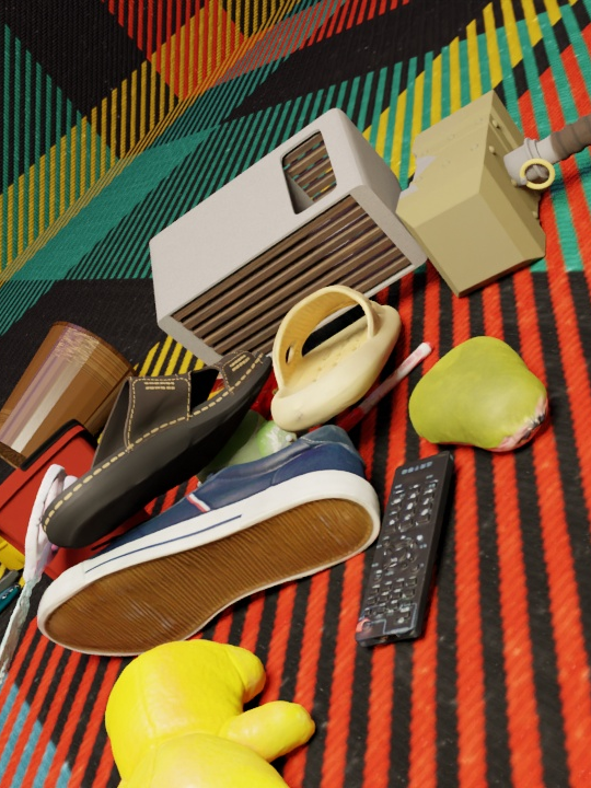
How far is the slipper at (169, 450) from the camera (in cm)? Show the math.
Edges: (49, 540), (269, 357)
Physical span across the view ≈ 22.8 cm
Span in pixels = √((269 - 49)² + (540 - 357)²) = 286 px
Focal length ≈ 1000 px
Distance from the camera = focal length × physical span / span in pixels = 1000 × 22.8 / 286 = 79.7 cm
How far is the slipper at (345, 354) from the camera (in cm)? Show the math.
Edges: (323, 288), (323, 424)
Physical span across the view ≈ 11.4 cm
Span in pixels = 424 - 288 = 136 px
Distance from the camera = focal length × physical span / span in pixels = 1000 × 11.4 / 136 = 83.8 cm
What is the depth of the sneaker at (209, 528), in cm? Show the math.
Edges: (41, 631), (364, 471)
Physical span across the view ≈ 27.7 cm
Span in pixels = √((364 - 41)² + (631 - 471)²) = 360 px
Distance from the camera = focal length × physical span / span in pixels = 1000 × 27.7 / 360 = 76.9 cm
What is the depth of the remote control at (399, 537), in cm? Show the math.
Edges: (422, 459), (386, 642)
Physical span across the view ≈ 12.2 cm
Span in pixels = √((422 - 386)² + (642 - 459)²) = 187 px
Distance from the camera = focal length × physical span / span in pixels = 1000 × 12.2 / 187 = 65.2 cm
